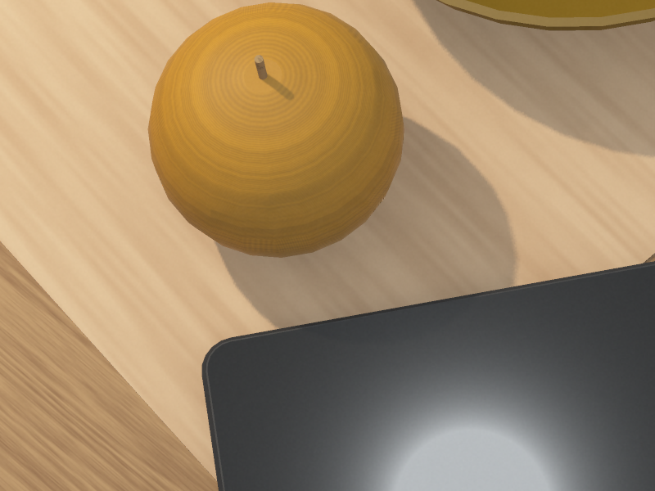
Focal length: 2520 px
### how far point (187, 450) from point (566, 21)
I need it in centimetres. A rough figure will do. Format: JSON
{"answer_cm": 17}

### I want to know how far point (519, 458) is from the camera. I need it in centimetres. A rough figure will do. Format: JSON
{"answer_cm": 72}

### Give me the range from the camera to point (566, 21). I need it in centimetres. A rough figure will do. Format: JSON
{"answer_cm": 73}

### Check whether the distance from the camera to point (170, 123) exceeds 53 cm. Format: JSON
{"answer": true}

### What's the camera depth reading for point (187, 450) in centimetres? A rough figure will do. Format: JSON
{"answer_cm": 74}

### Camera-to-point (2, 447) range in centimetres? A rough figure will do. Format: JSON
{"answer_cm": 75}

